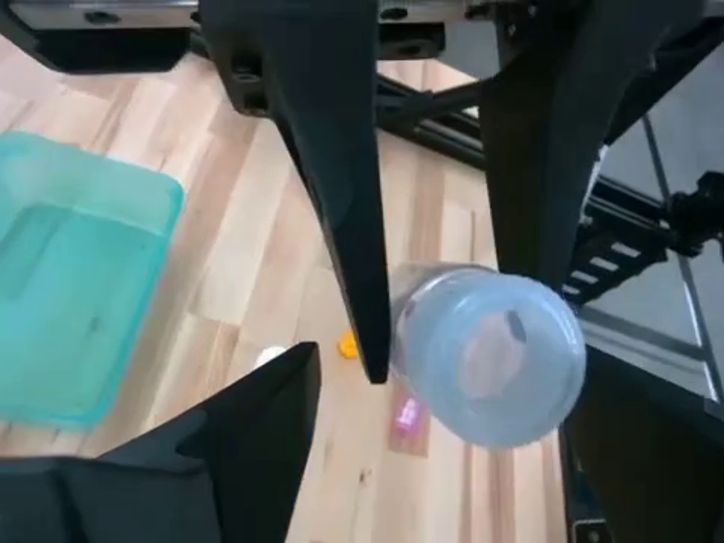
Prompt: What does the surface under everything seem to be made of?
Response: It seems to be made of light wooden strips joined together.

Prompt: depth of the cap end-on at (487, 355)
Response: 3.4 inches

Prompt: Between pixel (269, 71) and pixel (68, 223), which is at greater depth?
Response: Pixel (68, 223)

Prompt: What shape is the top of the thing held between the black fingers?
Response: Round, like a disc

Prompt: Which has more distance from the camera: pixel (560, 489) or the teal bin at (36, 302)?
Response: Pixel (560, 489)

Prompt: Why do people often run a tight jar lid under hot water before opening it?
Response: The heat makes the lid expand slightly, so it loosens and twists off more easily.

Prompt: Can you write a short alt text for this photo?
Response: A black gripper holds a round-topped container above a wooden surface beside a teal bin.

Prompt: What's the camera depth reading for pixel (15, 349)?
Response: 13.6 inches

